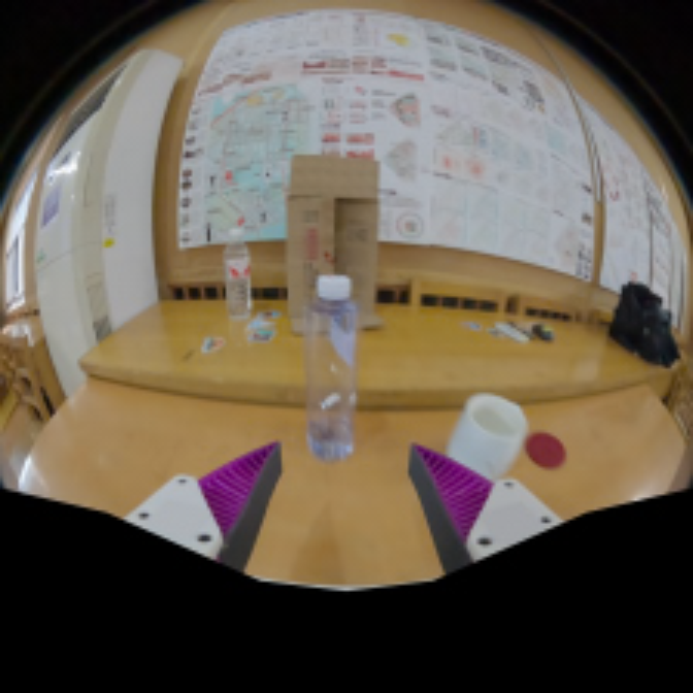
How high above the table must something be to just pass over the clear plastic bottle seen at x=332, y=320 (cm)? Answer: 22.5
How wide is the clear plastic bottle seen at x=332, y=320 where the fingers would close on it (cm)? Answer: 5.4
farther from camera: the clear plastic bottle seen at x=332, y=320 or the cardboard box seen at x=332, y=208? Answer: cardboard box
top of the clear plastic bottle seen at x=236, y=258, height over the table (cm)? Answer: 22.9
